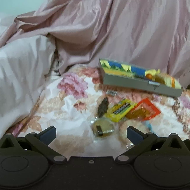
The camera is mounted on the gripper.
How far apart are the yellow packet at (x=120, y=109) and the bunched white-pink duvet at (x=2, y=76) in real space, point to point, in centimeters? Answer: 31.1 cm
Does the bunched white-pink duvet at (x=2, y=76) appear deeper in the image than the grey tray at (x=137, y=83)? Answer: no
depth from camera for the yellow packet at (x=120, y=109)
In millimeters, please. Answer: 316 mm
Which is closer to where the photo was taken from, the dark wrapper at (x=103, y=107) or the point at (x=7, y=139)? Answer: the point at (x=7, y=139)
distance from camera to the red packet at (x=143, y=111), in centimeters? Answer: 33.5 cm
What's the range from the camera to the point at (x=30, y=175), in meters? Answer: 0.036 m
